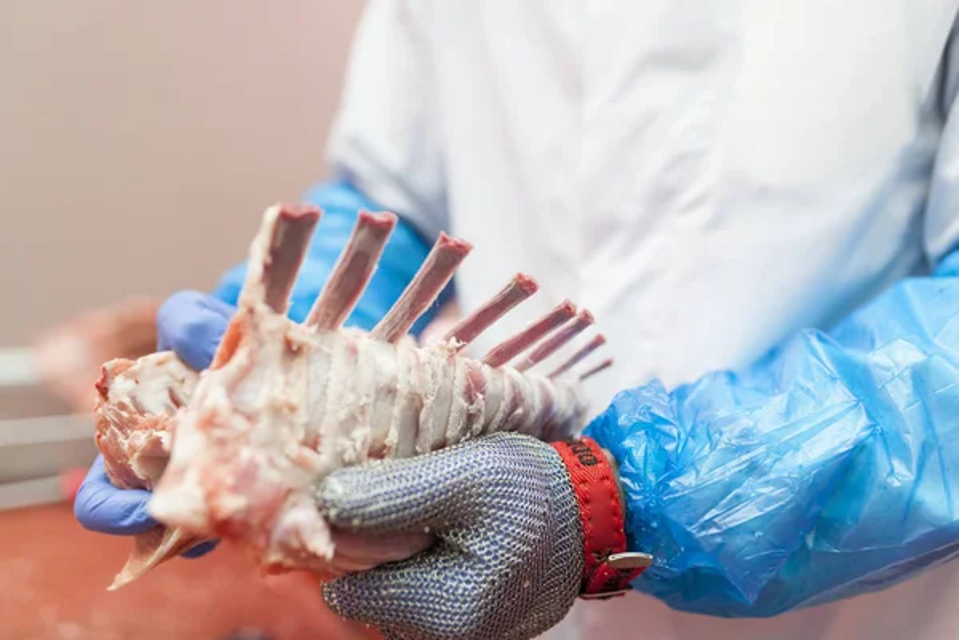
**Question:** Give me the range from the camera to the red wristband. Report lengths in inches. No need to be exact.
**Answer:** 21

**Question:** What's nearer the camera in this picture, the raw meat near 323,399 or pixel 728,136?
**Answer:** raw meat near 323,399

**Question:** how far away is pixel 675,260 from the camera in this shot
Report lengths in inches. No need to be exact.
**Answer:** 25

**Question:** Say whether pixel 440,498 is located less than 7.8in from the camera that shot this.
**Answer:** No

**Question:** From the camera, how far is pixel 251,311? Report lengths in inches. No need to be exact.
**Answer:** 17

**Question:** How much is the distance from the raw meat near 323,399 to the red wristband near 600,522? Report lengths in inches. No need to be exact.
**Answer:** 6

**Question:** I'm wondering how far pixel 675,260 is from pixel 440,498. Report lengths in inches. No need to be exact.
**Answer:** 10

